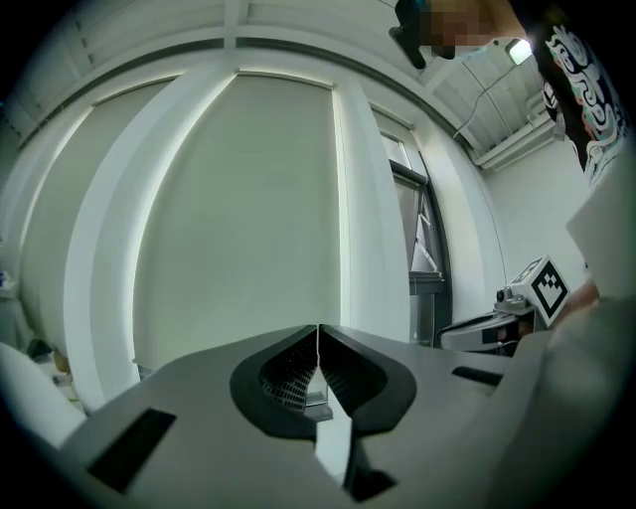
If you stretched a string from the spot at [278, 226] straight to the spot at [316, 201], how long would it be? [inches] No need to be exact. Looks like 8 in.
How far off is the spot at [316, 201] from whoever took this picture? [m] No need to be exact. It's about 0.61 m away.
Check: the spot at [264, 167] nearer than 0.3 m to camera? no
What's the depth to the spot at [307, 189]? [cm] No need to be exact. Around 61 cm.
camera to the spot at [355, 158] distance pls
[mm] I'd estimate 583 mm.
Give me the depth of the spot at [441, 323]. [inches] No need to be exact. Roughly 34 in from the viewpoint.
